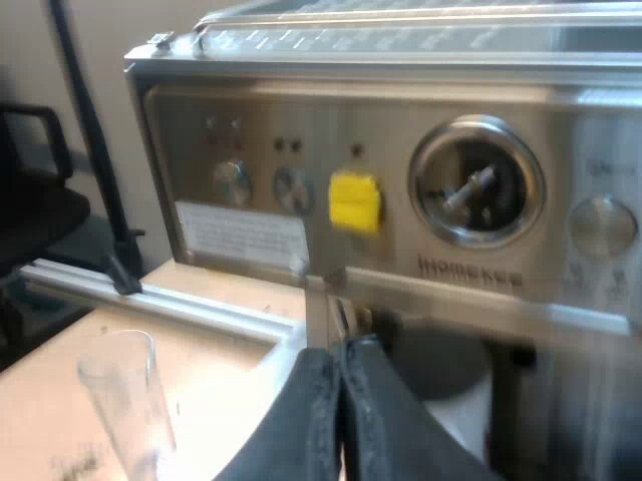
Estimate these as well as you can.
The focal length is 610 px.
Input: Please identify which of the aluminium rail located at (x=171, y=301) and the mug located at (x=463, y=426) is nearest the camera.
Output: mug
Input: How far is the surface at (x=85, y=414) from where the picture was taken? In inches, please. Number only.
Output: 22.1
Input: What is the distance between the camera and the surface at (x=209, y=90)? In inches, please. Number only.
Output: 9.7
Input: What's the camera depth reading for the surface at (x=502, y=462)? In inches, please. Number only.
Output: 15.9
